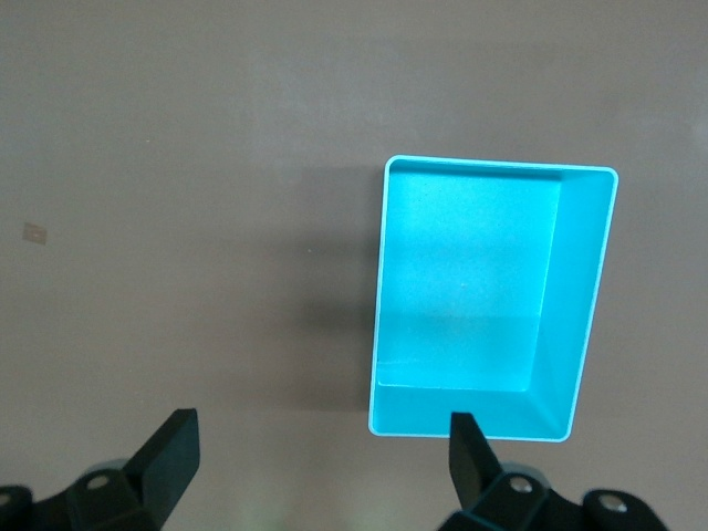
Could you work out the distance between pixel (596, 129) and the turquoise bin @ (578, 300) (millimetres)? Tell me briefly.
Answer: 212 millimetres or so.
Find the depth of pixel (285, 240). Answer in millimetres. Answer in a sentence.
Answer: It's roughly 548 millimetres from the lens.
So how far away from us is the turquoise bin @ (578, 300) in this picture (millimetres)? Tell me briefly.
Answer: Roughly 490 millimetres from the viewpoint.
